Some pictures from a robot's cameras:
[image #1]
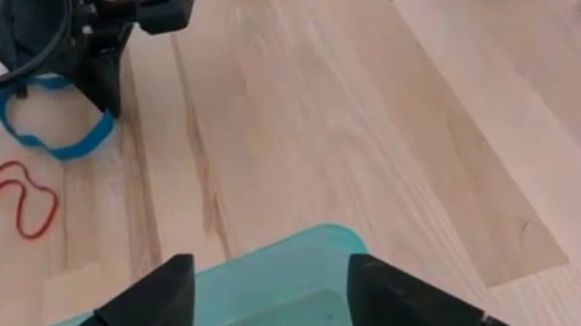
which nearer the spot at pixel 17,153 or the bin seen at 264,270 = The bin seen at 264,270.
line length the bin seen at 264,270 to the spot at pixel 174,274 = 8 inches.
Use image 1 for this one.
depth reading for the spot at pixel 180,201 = 14 inches.
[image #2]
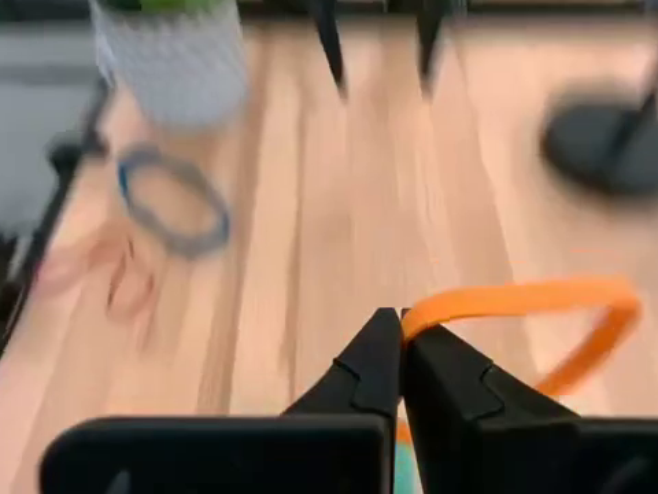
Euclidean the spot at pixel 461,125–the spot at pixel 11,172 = 60 inches.
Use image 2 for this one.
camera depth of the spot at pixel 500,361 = 13 inches.
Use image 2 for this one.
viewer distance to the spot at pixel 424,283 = 15 inches.
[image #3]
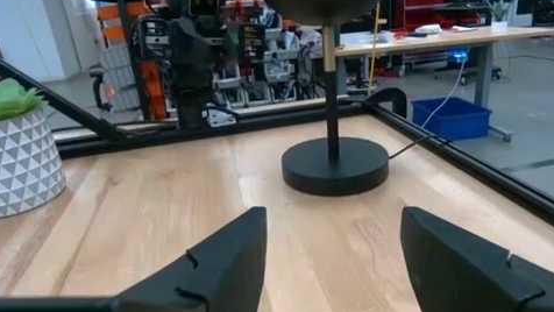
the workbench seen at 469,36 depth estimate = 98 inches.
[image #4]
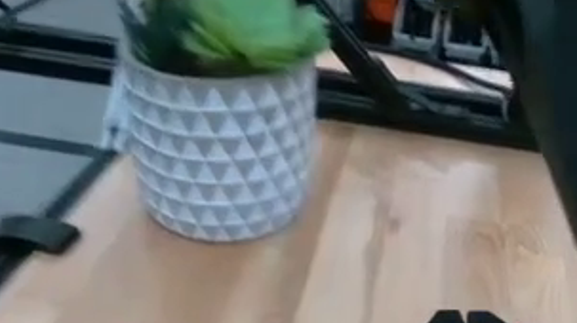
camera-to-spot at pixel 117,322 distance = 15 inches.
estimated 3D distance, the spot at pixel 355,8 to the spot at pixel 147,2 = 88 inches.
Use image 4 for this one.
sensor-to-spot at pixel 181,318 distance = 15 inches.
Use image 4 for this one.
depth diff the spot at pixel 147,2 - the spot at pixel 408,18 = -73 inches.
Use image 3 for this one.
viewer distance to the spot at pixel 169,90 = 28 inches.
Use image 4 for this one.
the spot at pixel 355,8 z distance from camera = 100 inches.
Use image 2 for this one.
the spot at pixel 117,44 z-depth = 16 inches.
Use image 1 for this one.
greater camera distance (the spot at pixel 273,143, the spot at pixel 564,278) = The spot at pixel 273,143.
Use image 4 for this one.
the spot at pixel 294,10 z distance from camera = 17 inches.
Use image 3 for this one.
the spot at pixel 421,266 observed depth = 4 inches.
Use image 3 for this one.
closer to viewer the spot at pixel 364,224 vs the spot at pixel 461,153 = The spot at pixel 364,224.
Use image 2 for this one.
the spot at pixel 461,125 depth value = 19 inches.
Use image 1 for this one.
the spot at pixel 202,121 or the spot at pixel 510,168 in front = The spot at pixel 510,168.
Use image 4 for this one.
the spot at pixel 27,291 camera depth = 16 inches.
